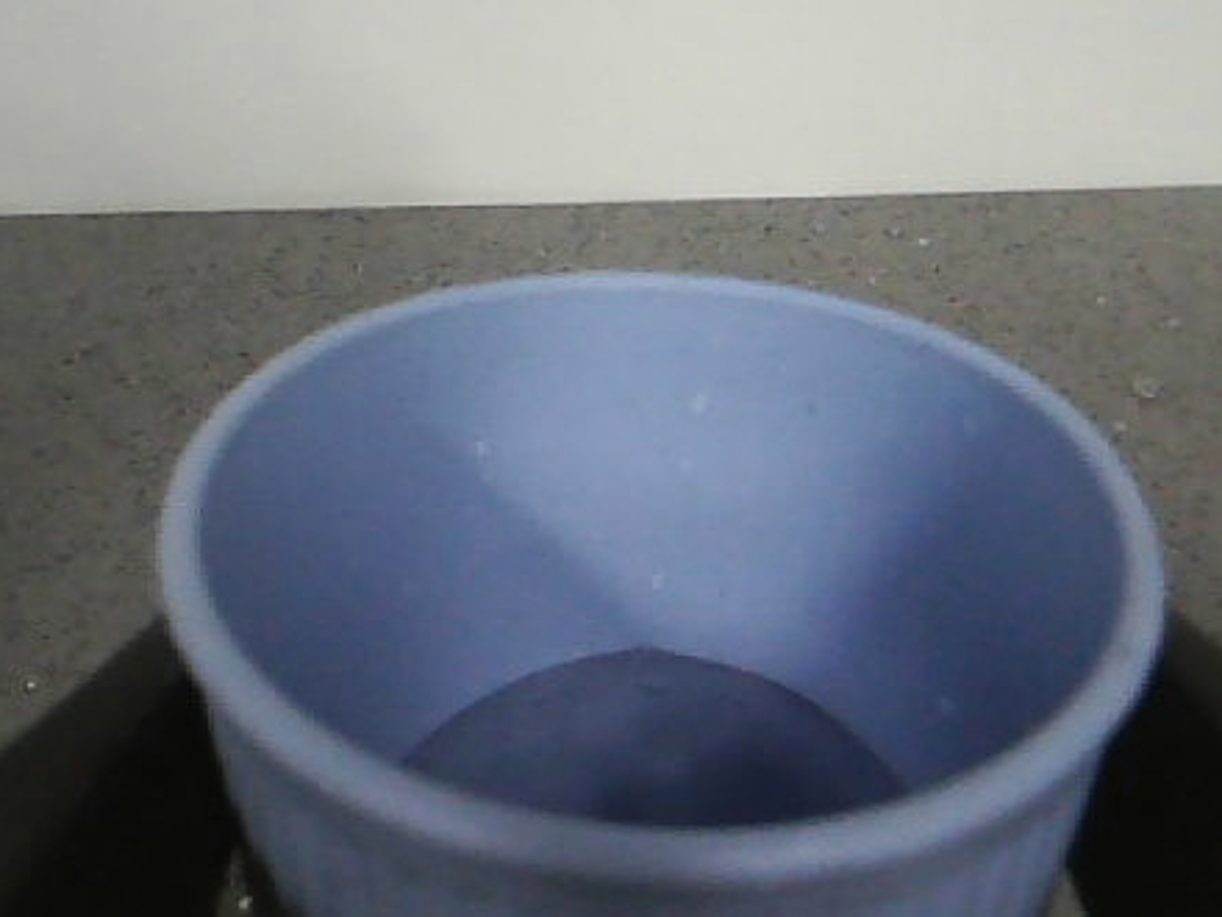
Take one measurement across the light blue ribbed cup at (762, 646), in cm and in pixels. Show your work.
Actual size ≈ 5.9 cm
Opposite edges: (179, 646), (1159, 646)
Size in the image = 1159 − 179 = 980 px
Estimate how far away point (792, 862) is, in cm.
6.4
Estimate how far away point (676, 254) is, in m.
0.378
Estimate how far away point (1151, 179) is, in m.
0.429
